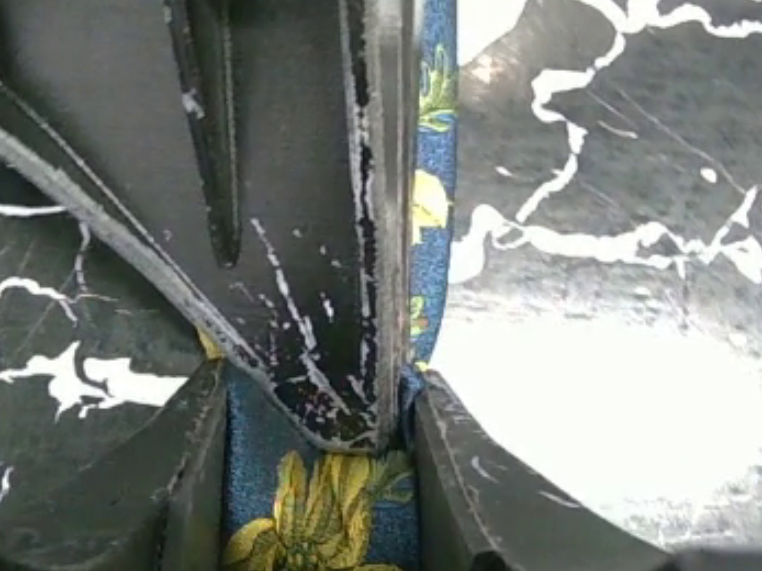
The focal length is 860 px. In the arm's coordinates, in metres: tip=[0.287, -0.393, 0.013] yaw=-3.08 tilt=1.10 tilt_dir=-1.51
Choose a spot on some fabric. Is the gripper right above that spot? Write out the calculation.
Fabric: pixel (319, 525)
Going straight down, the gripper lands at: (332, 391)
Offset right in the picture ≈ -0.001 m
Offset up in the picture ≈ -0.022 m
Picture right, in the arm's axes = (cos(yaw), sin(yaw)) = (cos(-3.08), sin(-3.08)) = (-0.998, -0.062)
Picture up, in the arm's axes = (-sin(yaw), cos(yaw)) = (0.062, -0.998)
Move = offset right × picture right + offset up × picture up = -0.001 × (-0.998, -0.062) + (-0.022) × (0.062, -0.998) = (0.000, 0.022) m
Target = tip + move = (0.287, -0.393) + (0.000, 0.022) = (0.287, -0.371) m
Distance to move = √(0.000² + 0.022²) = 0.022 m
Lined up (within 0.02 m)? 0.022 ≥ 0.02, so no
